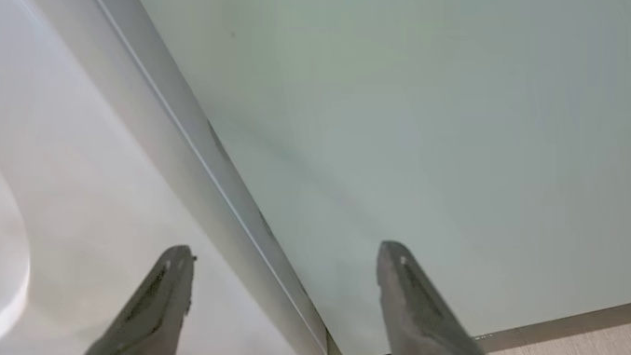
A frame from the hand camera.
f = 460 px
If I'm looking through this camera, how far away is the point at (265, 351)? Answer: The point at (265, 351) sits 15 in from the camera.
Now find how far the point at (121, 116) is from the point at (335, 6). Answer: From the point at (335, 6) to the point at (121, 116) it is 5 in.
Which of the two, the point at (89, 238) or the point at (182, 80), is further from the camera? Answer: For the point at (89, 238) versus the point at (182, 80), the deeper object is the point at (89, 238).
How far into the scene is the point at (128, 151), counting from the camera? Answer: The estimated depth of the point at (128, 151) from the camera is 9 in.
